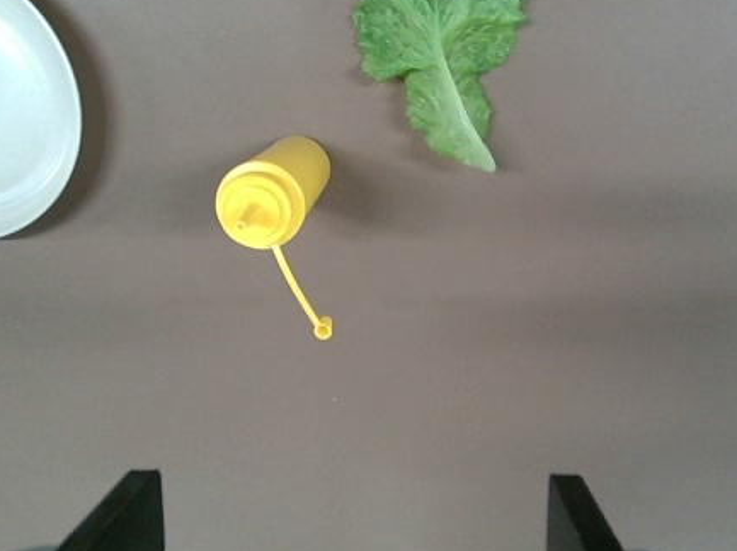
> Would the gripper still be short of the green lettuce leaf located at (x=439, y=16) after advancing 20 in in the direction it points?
No
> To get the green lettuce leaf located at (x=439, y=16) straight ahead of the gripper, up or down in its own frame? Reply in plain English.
To aim directly at the green lettuce leaf located at (x=439, y=16), the end effector must shift, in its own frame, up.
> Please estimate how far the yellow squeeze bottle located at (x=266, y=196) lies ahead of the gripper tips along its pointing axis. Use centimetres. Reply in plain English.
The forward offset of the yellow squeeze bottle located at (x=266, y=196) from the gripper's fingertips along the gripper's pointing direction is 18.2 cm.
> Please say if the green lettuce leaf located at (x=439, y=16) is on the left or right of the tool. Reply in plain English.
For alignment with the green lettuce leaf located at (x=439, y=16), the direction of travel is right.
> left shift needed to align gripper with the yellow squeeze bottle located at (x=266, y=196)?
Yes
